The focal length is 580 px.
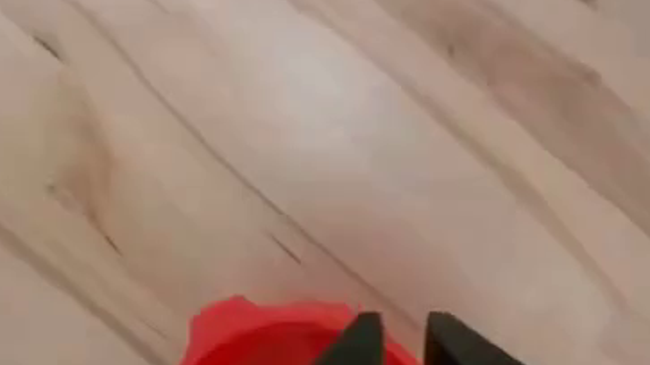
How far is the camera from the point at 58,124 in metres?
0.216

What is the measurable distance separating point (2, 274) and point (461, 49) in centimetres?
18.4

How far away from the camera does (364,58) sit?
214 millimetres

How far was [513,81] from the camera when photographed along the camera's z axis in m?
0.212

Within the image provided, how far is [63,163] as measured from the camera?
21.5 centimetres

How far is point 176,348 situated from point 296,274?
5.1 centimetres

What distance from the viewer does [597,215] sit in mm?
207

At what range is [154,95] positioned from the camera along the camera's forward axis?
215 mm

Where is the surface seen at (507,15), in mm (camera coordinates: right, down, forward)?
(66, -60, 213)

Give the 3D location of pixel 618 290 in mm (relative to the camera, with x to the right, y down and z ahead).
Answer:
(107, 39, 205)

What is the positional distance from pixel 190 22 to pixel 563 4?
5.28 inches

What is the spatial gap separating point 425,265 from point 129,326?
0.357 feet

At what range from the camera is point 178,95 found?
0.215 metres

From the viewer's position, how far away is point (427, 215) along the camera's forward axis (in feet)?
0.686

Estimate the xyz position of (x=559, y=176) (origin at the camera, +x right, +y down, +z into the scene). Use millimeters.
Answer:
(85, -2, 209)

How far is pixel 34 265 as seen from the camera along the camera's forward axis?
0.212m

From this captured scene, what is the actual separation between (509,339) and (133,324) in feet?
0.448

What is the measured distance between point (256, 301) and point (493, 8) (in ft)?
0.445
